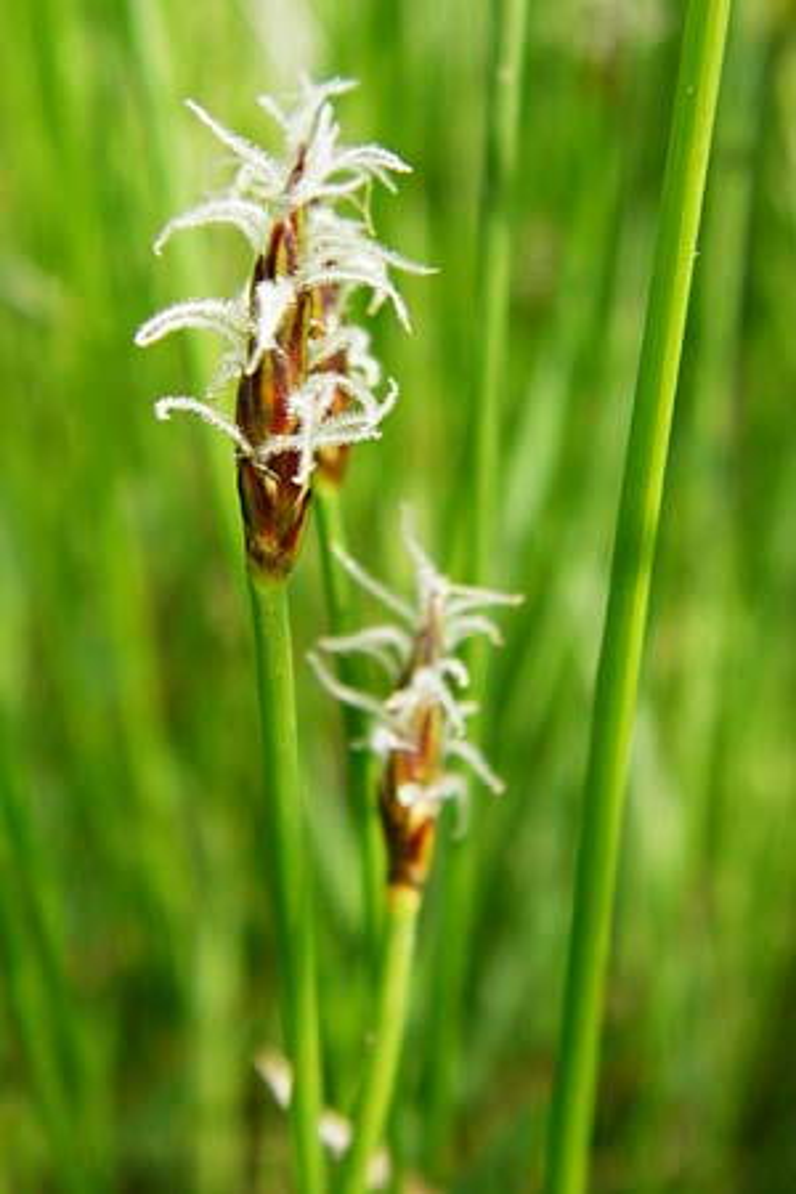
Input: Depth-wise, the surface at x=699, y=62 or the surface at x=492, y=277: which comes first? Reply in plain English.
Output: Measured from the camera, the closer of the surface at x=699, y=62 and the surface at x=492, y=277 is the surface at x=699, y=62.
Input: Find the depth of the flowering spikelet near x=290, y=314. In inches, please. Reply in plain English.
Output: The range from the camera to the flowering spikelet near x=290, y=314 is 2.7in.
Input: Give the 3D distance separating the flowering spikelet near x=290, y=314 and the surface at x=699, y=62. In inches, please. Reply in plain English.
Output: The vector from the flowering spikelet near x=290, y=314 to the surface at x=699, y=62 has a length of 0.5in.
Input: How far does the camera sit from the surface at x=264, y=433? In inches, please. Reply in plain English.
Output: The range from the camera to the surface at x=264, y=433 is 2.7in.
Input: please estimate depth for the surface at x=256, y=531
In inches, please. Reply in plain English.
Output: Relative to the camera, the surface at x=256, y=531 sits at a depth of 2.7in.
